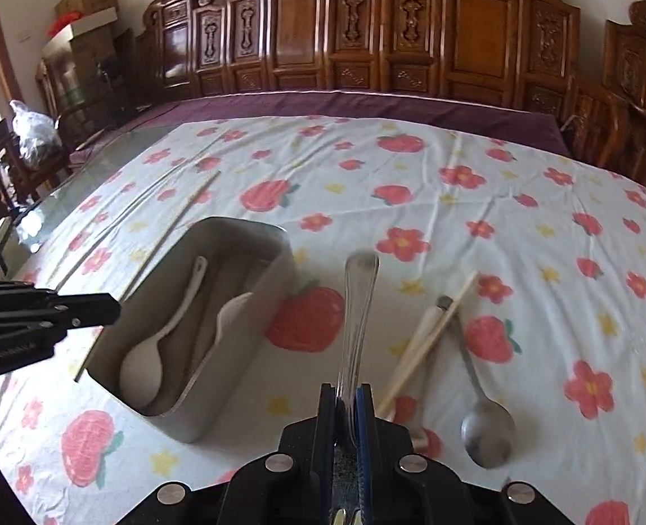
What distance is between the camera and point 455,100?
1077 mm

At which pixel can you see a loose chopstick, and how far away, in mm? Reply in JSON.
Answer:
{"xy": [431, 342], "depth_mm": 274}

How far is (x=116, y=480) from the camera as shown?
8.35 inches

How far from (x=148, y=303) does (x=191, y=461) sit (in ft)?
0.518

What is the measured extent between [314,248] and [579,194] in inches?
16.43

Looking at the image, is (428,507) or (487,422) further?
(487,422)

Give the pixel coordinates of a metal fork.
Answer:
(359, 297)

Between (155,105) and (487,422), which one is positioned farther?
(155,105)

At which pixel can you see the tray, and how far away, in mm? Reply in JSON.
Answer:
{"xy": [257, 291], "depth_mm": 277}

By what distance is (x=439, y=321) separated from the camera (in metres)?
0.291

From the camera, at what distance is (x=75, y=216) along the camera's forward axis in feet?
1.868

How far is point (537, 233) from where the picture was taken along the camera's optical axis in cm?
36.5

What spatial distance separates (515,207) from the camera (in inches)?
16.01

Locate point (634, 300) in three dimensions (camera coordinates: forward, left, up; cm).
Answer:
(27.4, -35.1, -2.8)

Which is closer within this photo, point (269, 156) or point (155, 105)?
point (269, 156)

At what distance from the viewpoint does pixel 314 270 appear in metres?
0.357

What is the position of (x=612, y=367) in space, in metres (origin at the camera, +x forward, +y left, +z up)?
(0.227, -0.268, -0.087)

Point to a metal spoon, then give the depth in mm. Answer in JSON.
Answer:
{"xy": [485, 432], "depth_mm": 208}

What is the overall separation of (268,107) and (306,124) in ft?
1.891

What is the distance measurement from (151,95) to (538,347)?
6.839ft

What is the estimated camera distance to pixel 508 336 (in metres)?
0.271
